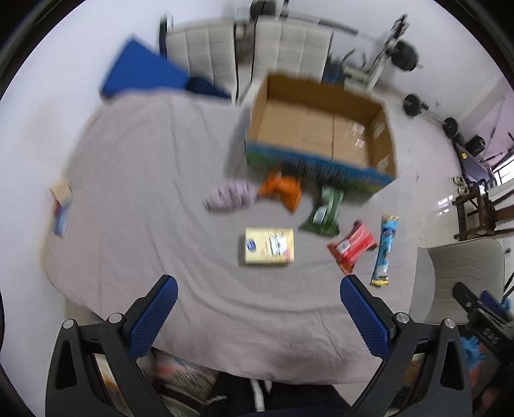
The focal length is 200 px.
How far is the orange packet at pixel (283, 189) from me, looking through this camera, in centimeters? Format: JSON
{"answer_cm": 36.2}
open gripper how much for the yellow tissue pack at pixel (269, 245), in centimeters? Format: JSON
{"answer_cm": 8.5}
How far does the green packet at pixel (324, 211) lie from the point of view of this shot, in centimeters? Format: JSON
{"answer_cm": 36.5}
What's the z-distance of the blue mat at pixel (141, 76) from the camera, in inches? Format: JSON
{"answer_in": 19.9}
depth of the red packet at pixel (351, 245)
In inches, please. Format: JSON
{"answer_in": 13.8}
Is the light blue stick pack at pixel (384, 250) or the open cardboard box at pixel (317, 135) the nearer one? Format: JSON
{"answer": "light blue stick pack"}
